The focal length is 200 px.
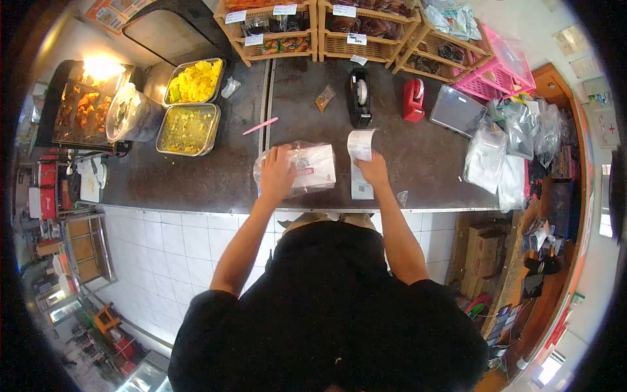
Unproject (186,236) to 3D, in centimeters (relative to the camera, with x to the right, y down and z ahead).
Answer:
(-121.2, 38.0, 152.9)

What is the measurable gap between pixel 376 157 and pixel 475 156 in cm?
54.1

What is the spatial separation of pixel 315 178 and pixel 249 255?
0.901 feet

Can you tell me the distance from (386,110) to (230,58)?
2.234ft

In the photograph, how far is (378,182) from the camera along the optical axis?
52.3 cm

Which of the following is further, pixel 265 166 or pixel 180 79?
pixel 180 79

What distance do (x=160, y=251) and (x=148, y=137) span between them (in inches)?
56.47

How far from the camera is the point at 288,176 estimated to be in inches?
20.87

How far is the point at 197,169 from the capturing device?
68.8cm

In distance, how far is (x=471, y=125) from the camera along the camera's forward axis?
25.53 inches

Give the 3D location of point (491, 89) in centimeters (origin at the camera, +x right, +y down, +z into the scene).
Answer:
(92.6, -56.7, 66.2)

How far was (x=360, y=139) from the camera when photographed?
1.840ft

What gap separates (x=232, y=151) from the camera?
684mm

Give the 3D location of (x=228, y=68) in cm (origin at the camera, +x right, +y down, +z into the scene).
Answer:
(-37.3, -52.2, 65.0)

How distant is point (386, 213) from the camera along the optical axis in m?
0.49

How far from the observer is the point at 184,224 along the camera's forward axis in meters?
1.52

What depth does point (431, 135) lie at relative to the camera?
2.281ft

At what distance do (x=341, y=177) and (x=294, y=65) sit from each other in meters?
0.48

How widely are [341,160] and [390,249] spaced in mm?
371
